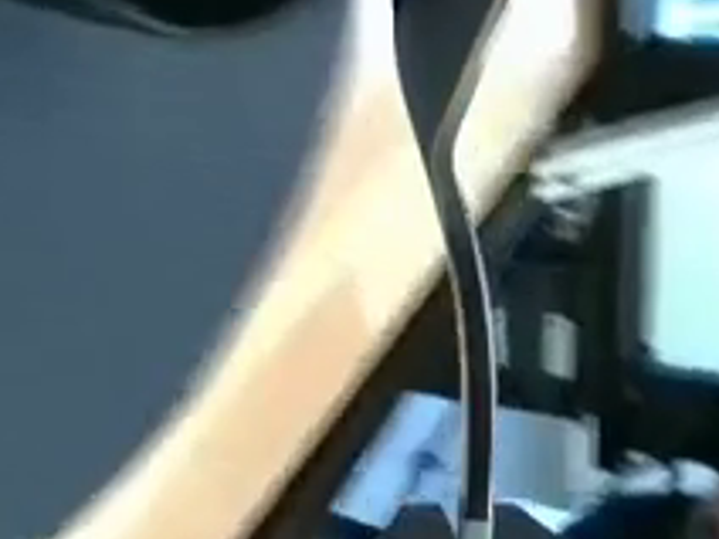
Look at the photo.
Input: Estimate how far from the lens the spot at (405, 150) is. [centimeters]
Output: That's 39.0 centimetres.
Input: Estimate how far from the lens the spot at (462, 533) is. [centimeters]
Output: That's 9.2 centimetres.
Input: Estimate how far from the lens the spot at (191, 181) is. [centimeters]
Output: That's 26.3 centimetres.
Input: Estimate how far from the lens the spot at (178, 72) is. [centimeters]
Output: That's 25.4 centimetres.
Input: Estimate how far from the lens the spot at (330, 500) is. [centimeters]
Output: That's 35.3 centimetres.
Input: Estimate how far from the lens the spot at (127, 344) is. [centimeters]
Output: That's 24.6 centimetres.
